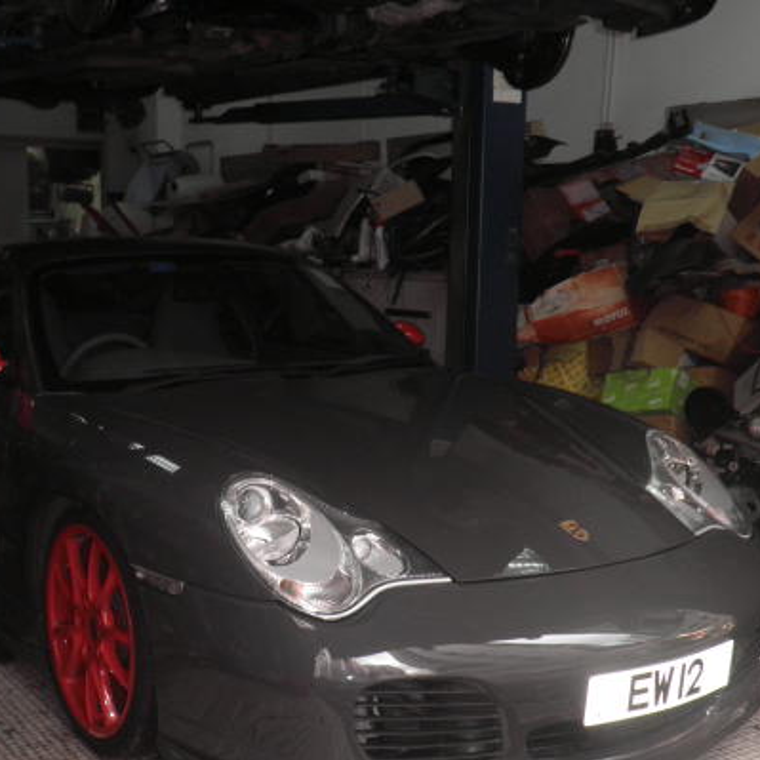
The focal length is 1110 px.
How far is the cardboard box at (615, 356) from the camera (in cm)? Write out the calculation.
Endpoints: (635, 330), (595, 376)
Real size ≈ 28.0 cm
Size in pixels = √((635 - 595)² + (376 - 330)²) = 61 px
Depth = focal length × real size / size in pixels = 1110 × 28.0 / 61 = 509.5 cm
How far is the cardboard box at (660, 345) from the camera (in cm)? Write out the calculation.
Endpoints: (629, 357), (691, 362)
Real size ≈ 27.0 cm
Size in pixels = √((691 - 629)² + (362 - 357)²) = 62 px
Depth = focal length × real size / size in pixels = 1110 × 27.0 / 62 = 483.4 cm
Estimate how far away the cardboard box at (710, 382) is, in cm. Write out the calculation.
Endpoints: (686, 372), (734, 382)
Real size ≈ 21.1 cm
Size in pixels = √((734 - 686)² + (382 - 372)²) = 49 px
Depth = focal length × real size / size in pixels = 1110 × 21.1 / 49 = 478.0 cm
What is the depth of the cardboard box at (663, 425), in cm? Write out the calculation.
Endpoints: (639, 416), (691, 440)
Real size ≈ 23.8 cm
Size in pixels = √((691 - 639)² + (440 - 416)²) = 57 px
Depth = focal length × real size / size in pixels = 1110 × 23.8 / 57 = 463.5 cm
